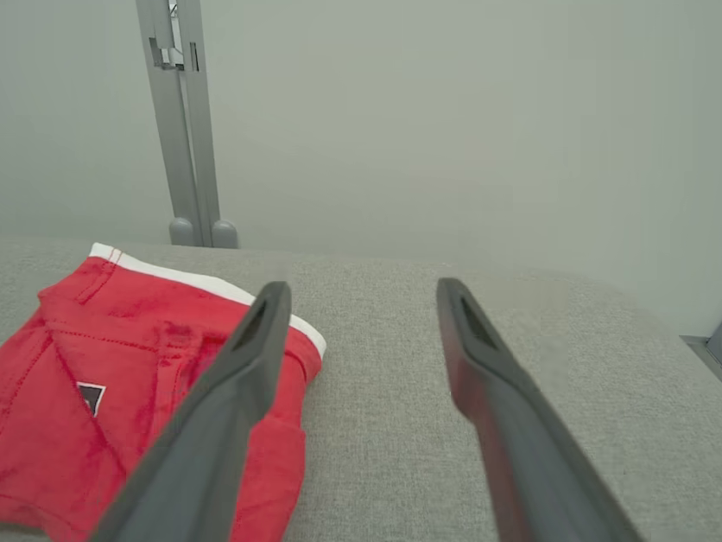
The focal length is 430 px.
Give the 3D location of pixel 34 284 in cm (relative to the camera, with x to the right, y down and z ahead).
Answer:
(-25.3, 1.1, 31.7)

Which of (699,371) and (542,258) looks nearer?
(699,371)

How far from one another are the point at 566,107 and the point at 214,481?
0.657 m

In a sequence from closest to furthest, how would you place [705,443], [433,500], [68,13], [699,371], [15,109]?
[433,500] → [705,443] → [699,371] → [68,13] → [15,109]

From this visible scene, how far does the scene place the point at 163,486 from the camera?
0.062 metres

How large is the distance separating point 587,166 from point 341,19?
0.411m

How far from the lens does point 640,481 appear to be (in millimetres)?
248

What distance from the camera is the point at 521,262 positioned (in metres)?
0.734

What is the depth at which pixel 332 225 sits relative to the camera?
69.1cm

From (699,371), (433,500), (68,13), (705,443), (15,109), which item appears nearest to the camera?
(433,500)

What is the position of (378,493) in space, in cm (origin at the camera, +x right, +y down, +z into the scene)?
(0.9, 11.3, 22.1)

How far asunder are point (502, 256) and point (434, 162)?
21.0 centimetres

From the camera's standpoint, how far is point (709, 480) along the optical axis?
25.7cm

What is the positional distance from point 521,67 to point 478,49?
0.207 ft

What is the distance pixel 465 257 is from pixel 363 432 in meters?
0.523

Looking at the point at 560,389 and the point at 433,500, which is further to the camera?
the point at 560,389

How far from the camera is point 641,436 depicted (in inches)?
10.84

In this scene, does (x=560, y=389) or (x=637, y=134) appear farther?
(x=637, y=134)

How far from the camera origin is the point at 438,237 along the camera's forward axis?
70.4cm

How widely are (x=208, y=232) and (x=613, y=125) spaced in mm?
633

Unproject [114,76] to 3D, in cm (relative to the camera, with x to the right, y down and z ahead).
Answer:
(-33.6, -26.5, 55.5)

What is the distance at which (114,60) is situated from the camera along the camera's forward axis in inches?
21.34

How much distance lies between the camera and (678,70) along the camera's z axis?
1.843 ft
